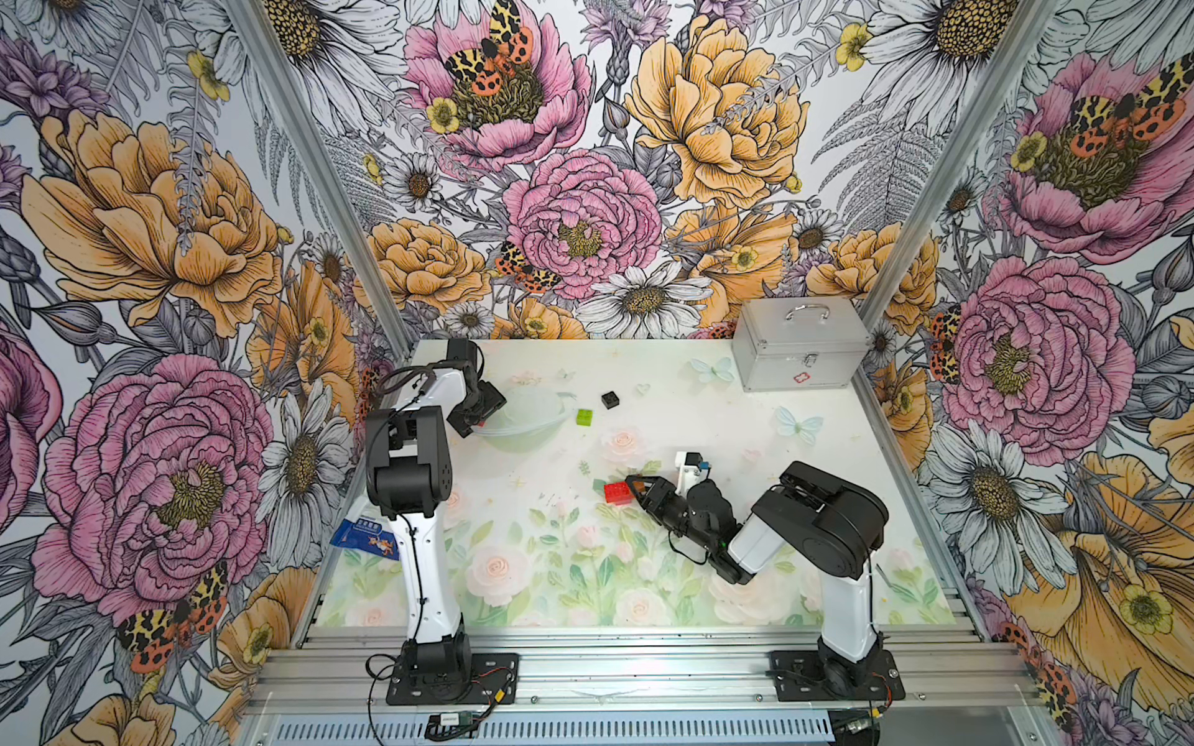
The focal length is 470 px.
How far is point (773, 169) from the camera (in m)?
0.931
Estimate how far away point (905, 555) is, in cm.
89.1
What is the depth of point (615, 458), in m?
1.025
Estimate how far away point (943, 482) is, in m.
0.956
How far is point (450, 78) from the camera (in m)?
0.804
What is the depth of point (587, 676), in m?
0.773
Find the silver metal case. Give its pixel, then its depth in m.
(799, 343), 1.053 m
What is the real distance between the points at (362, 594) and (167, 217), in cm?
64.4
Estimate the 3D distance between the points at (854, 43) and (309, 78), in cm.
91.2
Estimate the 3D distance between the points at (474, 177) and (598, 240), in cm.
28.2
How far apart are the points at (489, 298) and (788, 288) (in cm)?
73.4
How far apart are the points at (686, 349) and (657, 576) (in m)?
0.614
